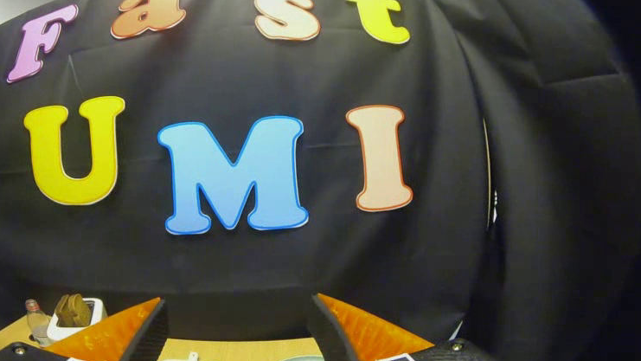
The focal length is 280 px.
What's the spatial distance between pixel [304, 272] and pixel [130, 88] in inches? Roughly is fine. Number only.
28
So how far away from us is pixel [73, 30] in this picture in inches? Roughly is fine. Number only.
19
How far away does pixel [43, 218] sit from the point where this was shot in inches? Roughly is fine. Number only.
18
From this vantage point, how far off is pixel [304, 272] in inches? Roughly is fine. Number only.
27
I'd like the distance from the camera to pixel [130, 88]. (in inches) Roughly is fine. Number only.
22
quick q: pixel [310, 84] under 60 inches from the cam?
yes
